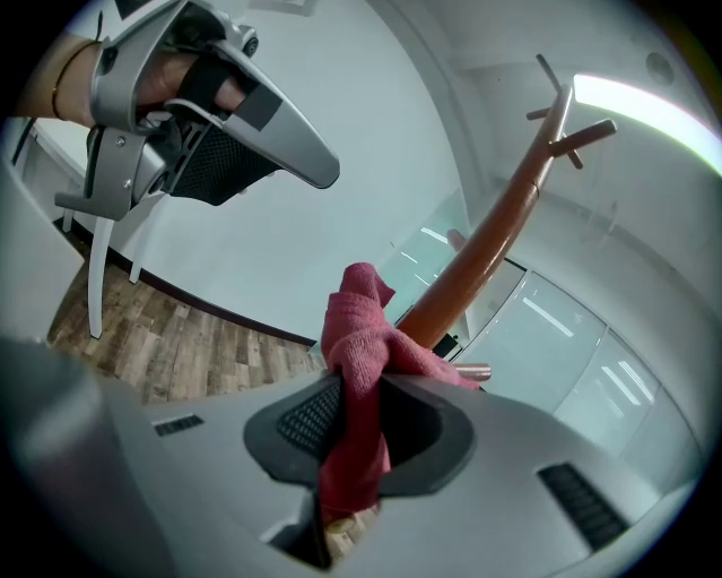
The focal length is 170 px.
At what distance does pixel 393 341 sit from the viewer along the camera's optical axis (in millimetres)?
98

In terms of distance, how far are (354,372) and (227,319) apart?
4.927ft

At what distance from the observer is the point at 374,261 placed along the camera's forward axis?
56.16 inches

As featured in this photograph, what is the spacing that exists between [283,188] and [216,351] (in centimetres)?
113.3

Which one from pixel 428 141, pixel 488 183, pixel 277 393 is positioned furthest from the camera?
pixel 488 183

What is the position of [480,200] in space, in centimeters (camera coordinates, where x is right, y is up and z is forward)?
(159.4, 117.2, 182.5)

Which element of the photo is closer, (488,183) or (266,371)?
(266,371)

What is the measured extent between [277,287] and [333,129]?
1103 mm

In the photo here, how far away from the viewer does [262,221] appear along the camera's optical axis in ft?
2.967

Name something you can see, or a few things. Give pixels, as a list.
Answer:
- brown pole (497, 238)

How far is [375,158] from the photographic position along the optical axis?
3.134 feet

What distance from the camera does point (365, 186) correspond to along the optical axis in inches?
40.81

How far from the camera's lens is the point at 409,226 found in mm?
1379

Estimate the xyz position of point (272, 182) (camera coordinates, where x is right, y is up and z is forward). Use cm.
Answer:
(-50.7, 60.9, 81.5)

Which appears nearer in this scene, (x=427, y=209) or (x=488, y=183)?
(x=427, y=209)

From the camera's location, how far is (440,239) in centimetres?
163.0

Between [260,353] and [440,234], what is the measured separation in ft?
6.455

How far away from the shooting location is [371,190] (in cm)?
107.1
